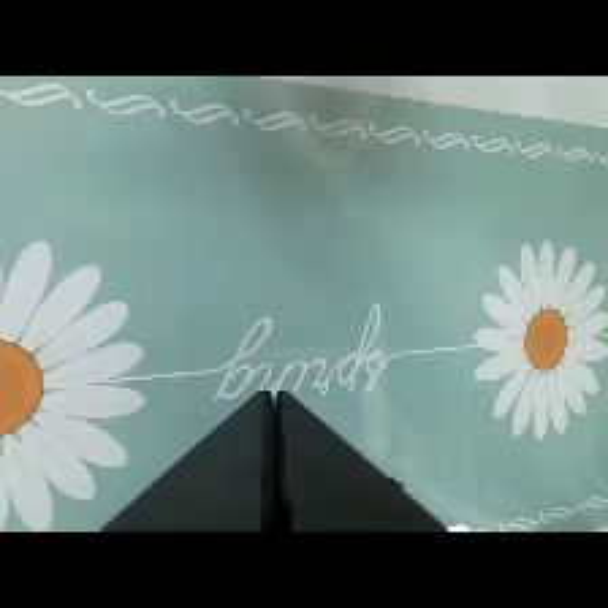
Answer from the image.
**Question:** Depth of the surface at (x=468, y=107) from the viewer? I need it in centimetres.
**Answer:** 35.9 centimetres, roughly.

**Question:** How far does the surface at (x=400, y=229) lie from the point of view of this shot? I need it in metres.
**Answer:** I'd estimate 0.342 metres.

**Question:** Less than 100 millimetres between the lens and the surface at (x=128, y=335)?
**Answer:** No

